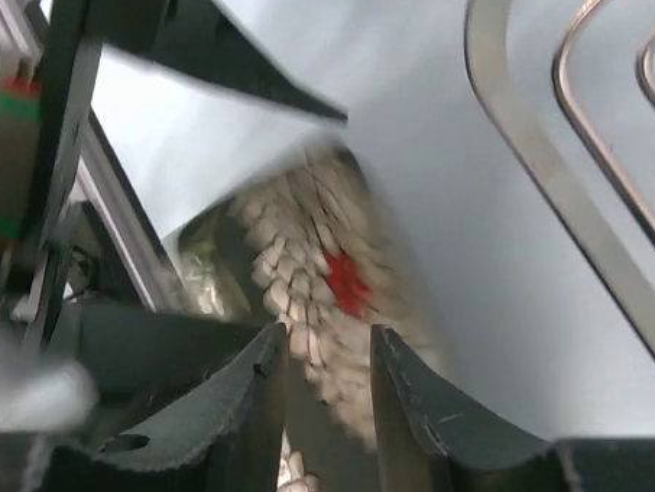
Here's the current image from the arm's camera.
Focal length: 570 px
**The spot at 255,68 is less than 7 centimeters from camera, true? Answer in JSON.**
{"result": false}

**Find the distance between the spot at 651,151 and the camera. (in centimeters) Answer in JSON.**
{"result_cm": 18}

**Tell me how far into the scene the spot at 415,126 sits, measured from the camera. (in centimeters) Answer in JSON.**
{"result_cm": 23}

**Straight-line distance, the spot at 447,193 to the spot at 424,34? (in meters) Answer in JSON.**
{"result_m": 0.06}

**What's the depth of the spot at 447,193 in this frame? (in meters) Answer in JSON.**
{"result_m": 0.23}

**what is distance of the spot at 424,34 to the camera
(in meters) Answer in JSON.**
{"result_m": 0.23}

